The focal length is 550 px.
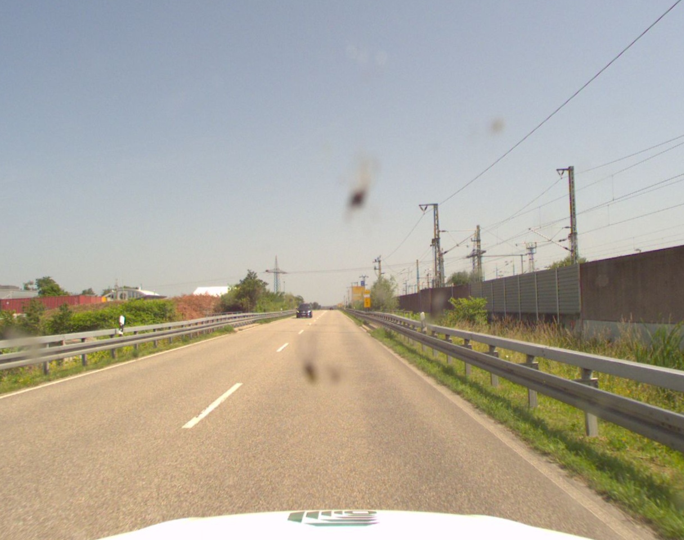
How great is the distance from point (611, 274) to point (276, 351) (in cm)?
1211

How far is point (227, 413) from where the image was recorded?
7783 millimetres

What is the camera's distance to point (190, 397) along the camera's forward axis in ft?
30.1

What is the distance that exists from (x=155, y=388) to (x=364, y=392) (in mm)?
4028

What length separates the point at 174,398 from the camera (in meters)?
9.16

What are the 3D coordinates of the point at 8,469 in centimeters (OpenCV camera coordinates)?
(-320, 188, 501)

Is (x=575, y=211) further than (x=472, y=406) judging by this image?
Yes

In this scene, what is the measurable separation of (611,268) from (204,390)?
15.6 metres

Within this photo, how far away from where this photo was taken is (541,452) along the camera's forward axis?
5493 millimetres

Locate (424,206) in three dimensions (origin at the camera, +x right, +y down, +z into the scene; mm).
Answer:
(7448, -5626, 50527)

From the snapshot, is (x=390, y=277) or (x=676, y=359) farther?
(x=390, y=277)

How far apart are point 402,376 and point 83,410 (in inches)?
252

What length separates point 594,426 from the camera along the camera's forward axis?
6.47 metres

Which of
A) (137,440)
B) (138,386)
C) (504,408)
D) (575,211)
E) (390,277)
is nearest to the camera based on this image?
(137,440)

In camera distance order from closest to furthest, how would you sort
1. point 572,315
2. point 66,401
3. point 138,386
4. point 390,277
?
1. point 66,401
2. point 138,386
3. point 572,315
4. point 390,277

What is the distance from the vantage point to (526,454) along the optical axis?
216 inches

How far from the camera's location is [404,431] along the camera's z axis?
258 inches

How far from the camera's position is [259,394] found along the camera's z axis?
964 centimetres

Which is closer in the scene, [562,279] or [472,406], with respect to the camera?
[472,406]

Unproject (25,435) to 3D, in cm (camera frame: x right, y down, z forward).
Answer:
(-389, 200, 644)

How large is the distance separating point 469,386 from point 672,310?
983cm

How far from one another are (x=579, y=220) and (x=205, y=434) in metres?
50.0

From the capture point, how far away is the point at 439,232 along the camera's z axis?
5018cm
